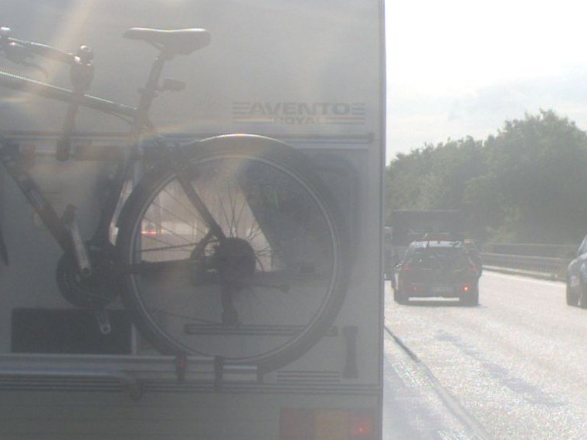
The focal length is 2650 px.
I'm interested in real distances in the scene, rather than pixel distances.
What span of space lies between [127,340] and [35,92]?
799 mm

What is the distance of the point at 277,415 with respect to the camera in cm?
810

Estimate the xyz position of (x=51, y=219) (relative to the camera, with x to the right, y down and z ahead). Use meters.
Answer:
(-0.71, 0.00, 7.84)

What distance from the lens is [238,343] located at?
8.05 meters

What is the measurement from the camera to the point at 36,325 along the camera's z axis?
8103 millimetres

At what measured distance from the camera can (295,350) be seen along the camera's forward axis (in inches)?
319

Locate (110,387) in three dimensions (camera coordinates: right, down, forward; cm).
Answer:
(-53, 48, 772)

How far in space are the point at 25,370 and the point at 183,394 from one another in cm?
47

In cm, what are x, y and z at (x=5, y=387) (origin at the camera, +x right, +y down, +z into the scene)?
(-83, 48, 769)

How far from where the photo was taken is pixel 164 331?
7.98 metres

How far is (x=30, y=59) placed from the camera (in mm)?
7853

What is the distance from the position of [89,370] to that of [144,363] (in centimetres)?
19

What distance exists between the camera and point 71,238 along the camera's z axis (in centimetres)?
792

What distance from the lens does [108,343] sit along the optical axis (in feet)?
26.5

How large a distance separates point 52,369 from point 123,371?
35cm

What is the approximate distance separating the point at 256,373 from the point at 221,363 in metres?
0.12

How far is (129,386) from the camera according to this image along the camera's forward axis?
773 centimetres
